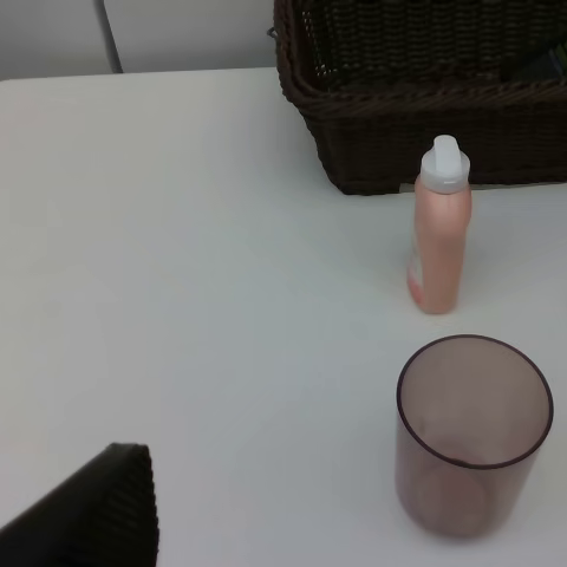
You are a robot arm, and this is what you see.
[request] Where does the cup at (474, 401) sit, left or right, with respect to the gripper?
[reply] right
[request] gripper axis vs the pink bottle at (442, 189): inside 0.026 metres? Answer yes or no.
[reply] no
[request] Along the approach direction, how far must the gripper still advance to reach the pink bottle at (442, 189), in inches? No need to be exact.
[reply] about 12 inches
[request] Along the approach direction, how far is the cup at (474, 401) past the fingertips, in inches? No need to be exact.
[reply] about 8 inches
